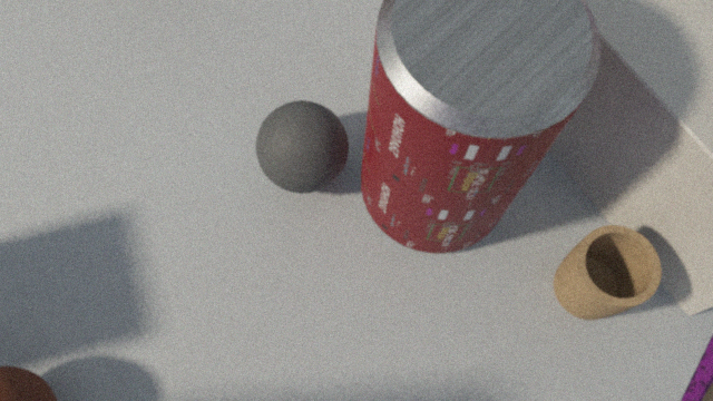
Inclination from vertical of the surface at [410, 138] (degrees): 0
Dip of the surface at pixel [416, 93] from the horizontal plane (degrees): 45
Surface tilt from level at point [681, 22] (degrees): 0
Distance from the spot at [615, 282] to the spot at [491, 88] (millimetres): 143
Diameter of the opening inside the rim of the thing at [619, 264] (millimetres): 26
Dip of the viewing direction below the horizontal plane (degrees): 69
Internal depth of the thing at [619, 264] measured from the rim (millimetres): 32
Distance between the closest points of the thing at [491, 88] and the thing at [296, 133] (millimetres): 7
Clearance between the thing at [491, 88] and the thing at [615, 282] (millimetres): 30
